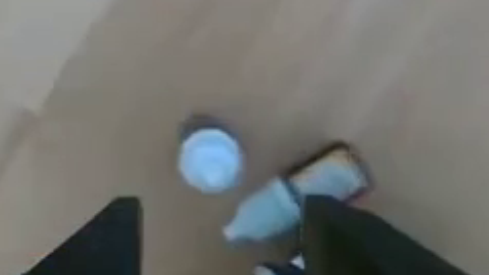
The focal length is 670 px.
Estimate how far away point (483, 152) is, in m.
0.22
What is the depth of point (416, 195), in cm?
21.7
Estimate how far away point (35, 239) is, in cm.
22.0
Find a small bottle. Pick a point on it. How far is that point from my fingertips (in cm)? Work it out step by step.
Where the fingertips would meet: pixel (219, 219), depth ≈ 11.0 cm
Small bottle: pixel (331, 175), depth ≈ 20.9 cm
Ahead = object depth − fingertip depth = 20.9 − 11.0 = 9.9 cm
Right of the fingertips ≈ 4.5 cm
Down from the fingertips ≈ 0.4 cm
Straight-line distance = √(ahead² + right² + down²) = √(9.9² + 4.5² + 0.4²) = 10.9 cm
